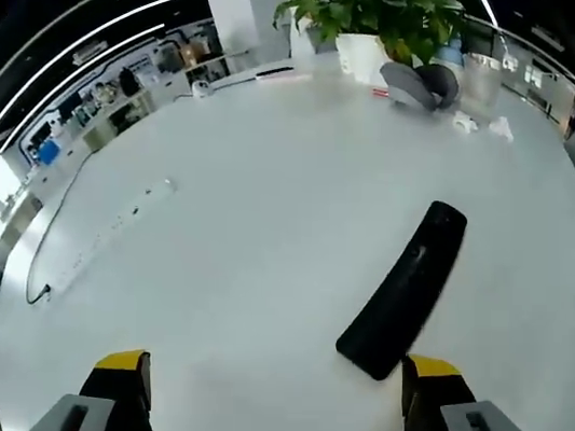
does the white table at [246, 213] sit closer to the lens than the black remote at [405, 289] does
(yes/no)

No.

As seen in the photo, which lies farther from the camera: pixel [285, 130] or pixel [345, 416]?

Pixel [285, 130].

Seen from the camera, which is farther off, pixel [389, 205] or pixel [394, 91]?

Pixel [394, 91].

